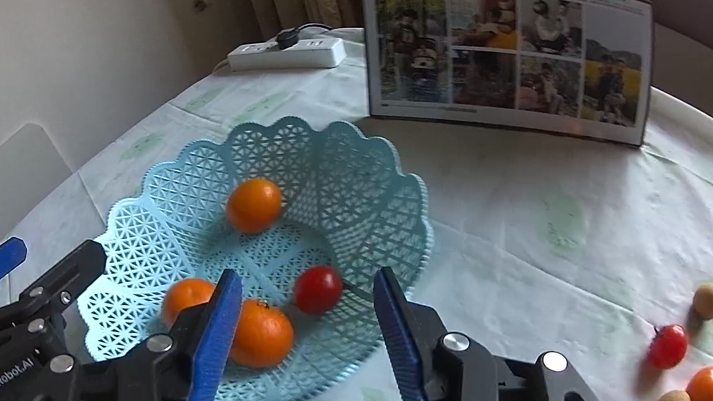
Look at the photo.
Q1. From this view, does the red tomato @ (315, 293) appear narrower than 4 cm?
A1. yes

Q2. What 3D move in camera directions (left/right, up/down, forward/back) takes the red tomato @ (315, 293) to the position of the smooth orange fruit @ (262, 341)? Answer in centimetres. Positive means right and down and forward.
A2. -2.7, 1.9, -2.4

